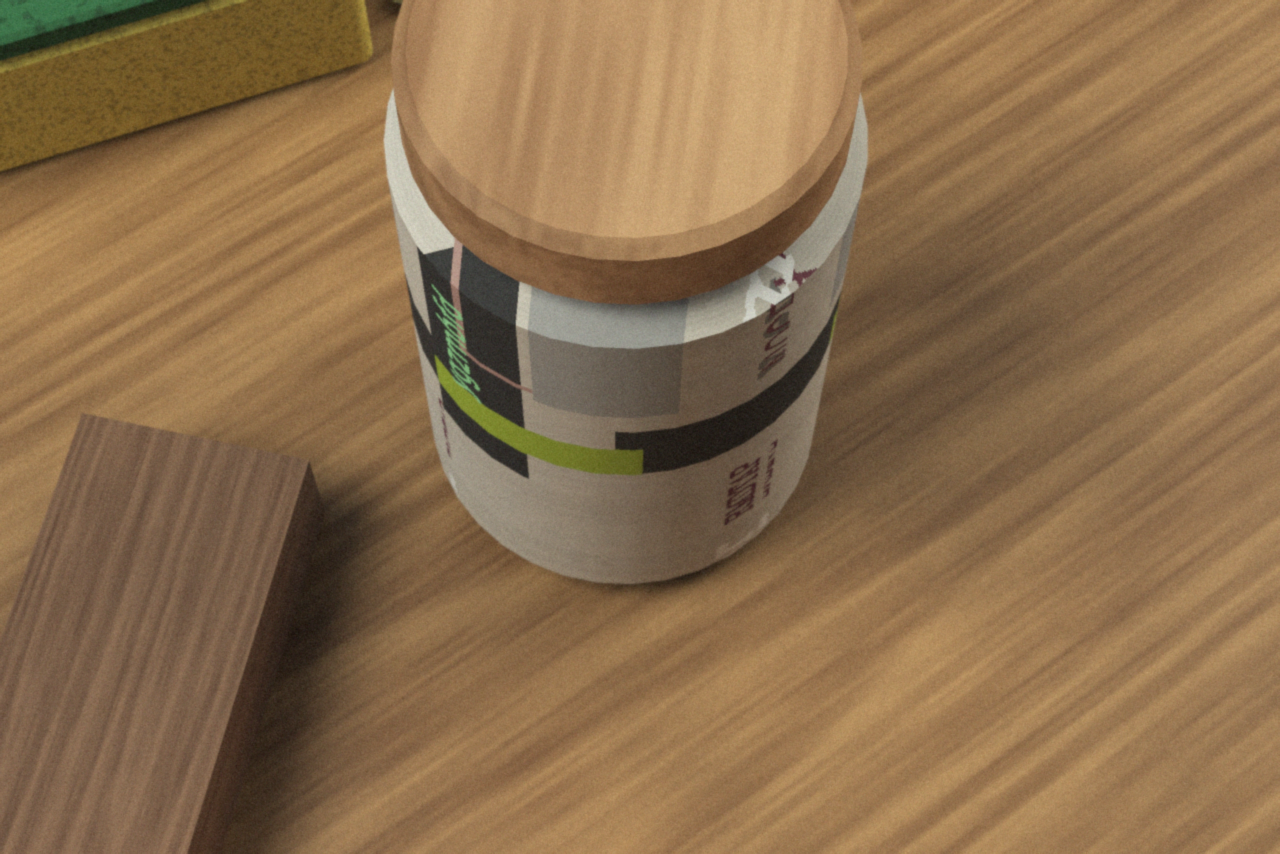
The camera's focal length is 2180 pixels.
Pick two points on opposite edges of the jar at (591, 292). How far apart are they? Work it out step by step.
True size ≈ 5.9 cm
Edges: (408, 292), (840, 292)
Size in pixels = 840 - 408 = 432 px
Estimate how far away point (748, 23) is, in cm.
27.1
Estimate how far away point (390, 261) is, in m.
0.382
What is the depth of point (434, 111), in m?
0.266
